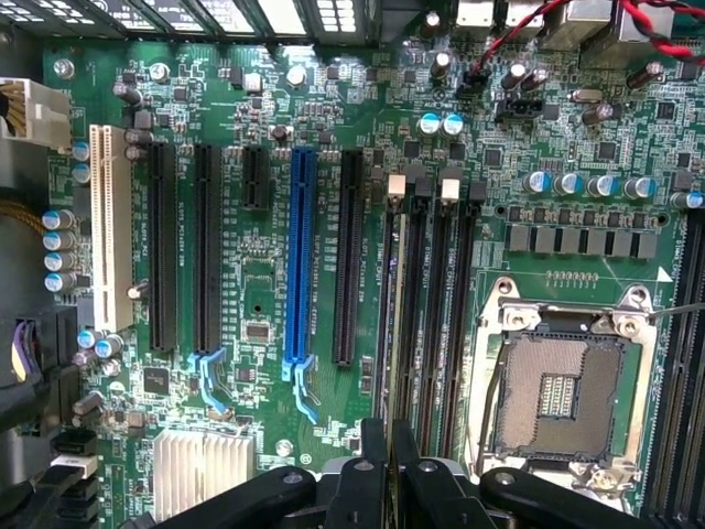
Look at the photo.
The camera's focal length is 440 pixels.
The ram at <392, 330>: more than 80 millimetres from the lens or not? (yes/no) -> Yes.
Depth estimate for the point at <91, 277>, please. [mm] -> 197
What's the camera's distance to the CPU socket at <557, 387>? [mm] -> 190
Could you check if the point at <283, 114> is closer to the camera than 100 millimetres? (yes/no) -> No.
What is the Euclidean distance between the point at <283, 114> and the point at <621, 424>? [mm] -> 202
